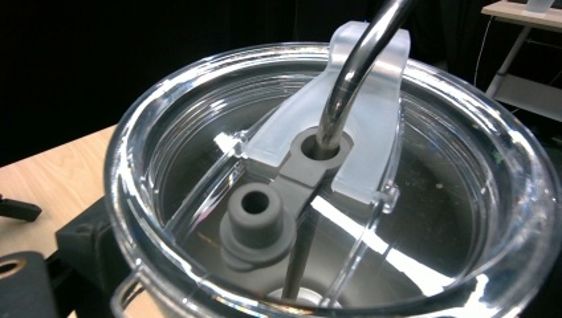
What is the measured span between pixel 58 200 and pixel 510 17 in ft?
5.377

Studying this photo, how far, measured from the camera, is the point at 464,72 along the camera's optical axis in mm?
1752

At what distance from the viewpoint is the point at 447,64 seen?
184.4cm

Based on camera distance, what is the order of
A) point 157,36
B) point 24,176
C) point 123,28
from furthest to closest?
point 157,36 > point 123,28 > point 24,176

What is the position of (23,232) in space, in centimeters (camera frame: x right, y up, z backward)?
(-32.5, -9.3, -36.2)

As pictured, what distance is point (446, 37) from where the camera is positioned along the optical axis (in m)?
1.782

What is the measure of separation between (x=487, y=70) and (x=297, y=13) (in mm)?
1122

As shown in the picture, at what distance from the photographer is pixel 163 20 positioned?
1.225 metres

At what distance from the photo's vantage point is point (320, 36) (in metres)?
1.534

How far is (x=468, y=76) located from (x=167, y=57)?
171.1 cm

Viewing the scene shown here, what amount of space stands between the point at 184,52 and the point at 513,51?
162.7 cm

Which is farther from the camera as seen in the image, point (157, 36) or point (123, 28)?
point (157, 36)

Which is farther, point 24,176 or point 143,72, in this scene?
point 143,72

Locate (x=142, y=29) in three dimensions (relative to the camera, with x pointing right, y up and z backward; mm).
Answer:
(-564, 527, -1170)

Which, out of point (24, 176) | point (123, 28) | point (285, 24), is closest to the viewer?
point (24, 176)

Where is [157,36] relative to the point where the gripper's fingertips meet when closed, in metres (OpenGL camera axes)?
(-0.537, 0.531, -1.115)

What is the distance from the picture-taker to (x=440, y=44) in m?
1.851

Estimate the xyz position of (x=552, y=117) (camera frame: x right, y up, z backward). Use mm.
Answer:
(1423, 217, -1501)

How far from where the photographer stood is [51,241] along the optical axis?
1.160 ft

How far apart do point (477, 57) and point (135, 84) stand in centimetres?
182.1

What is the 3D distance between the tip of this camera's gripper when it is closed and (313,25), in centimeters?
155.6

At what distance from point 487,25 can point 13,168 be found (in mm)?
2021

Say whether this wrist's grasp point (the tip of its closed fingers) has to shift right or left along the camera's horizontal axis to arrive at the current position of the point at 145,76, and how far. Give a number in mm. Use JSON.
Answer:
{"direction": "left", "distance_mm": 604}

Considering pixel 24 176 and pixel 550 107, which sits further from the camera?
pixel 550 107

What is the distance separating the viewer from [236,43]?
61.93 inches

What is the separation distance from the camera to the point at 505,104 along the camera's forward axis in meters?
1.661
